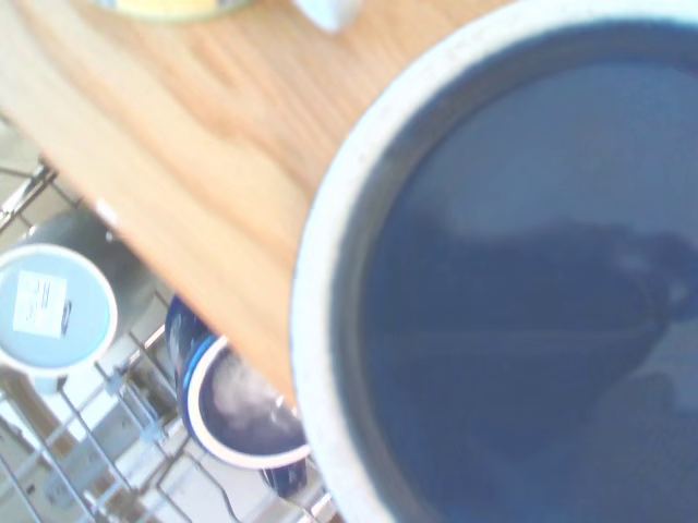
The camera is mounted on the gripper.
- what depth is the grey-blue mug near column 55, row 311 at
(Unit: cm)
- Approx. 37.4 centimetres.
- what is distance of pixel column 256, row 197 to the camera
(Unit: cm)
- Approx. 17.6 centimetres.
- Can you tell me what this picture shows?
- A round dark blue surface with a pale rim fills the right side in close-up, next to a light wooden surface and a wire rack holding upside-down mugs.
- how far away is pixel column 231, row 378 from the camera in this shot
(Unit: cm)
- Approx. 34.1 centimetres.
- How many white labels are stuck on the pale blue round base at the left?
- Just one.
